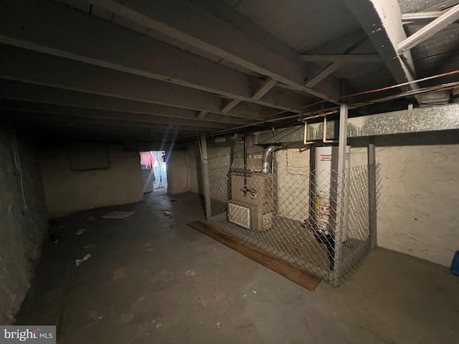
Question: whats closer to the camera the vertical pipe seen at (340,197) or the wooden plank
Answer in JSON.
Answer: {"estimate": "vertical pipe"}

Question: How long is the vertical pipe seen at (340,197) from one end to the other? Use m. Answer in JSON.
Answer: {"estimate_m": 1.85}

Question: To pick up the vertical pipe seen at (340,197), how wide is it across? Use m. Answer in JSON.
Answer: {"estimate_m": 0.09}

